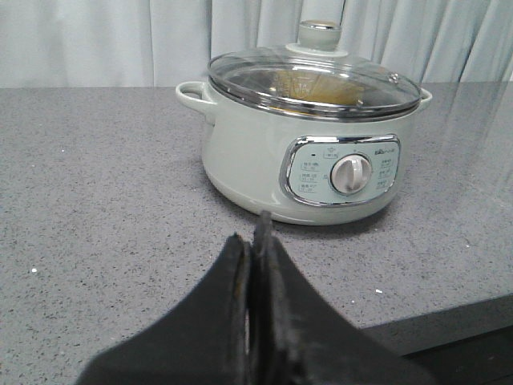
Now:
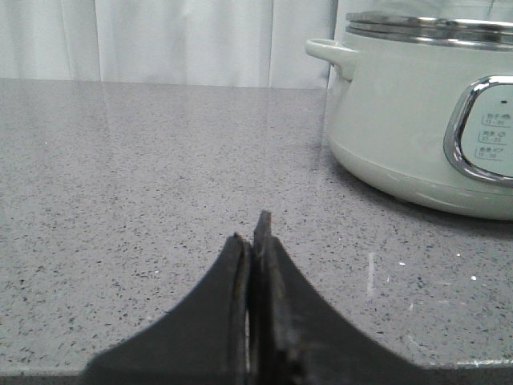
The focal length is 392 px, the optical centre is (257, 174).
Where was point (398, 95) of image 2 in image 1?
[247, 144]
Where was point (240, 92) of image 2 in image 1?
[126, 95]
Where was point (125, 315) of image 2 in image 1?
[43, 354]
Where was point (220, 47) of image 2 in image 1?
[100, 50]
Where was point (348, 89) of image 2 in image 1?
[212, 131]
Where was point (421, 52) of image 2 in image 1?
[261, 116]
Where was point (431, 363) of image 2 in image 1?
hidden
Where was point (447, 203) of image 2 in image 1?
[287, 218]
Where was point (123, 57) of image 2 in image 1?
out of view
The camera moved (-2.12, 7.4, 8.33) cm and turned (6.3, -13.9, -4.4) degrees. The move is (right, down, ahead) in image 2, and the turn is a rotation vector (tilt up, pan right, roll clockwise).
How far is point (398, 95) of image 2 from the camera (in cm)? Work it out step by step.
Same point in image 1: (247, 144)
Lens distortion: small
Corrected for the turn = (247, 144) rotated by (-6.3, 13.9, 4.4) degrees = (344, 190)
Disparity in y = 190 - 95 = 95 px
Pixels from centre = 190 - 174 = 16 px
Depth = (focal length * move down - pixels from centre * move ahead) / disparity = (392 * 7.4 - 16 * 8.33) / 95 = (2900.8 - 133.28) / 95 = 2767.52 / 95 = 29.1 cm
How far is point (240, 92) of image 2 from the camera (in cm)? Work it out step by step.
Same point in image 1: (126, 95)
Lens distortion: small
Corrected for the turn = (126, 95) rotated by (-6.3, 13.9, 4.4) degrees = (231, 136)
Disparity in y = 136 - 92 = 44 px
Pixels from centre = 136 - 174 = -38 px
Depth = (focal length * move down - pixels from centre * move ahead) / disparity = (392 * 7.4 - (-38) * 8.33) / 44 = (2900.8 - (-316.54)) / 44 = 3217.34 / 44 = 73.1 cm
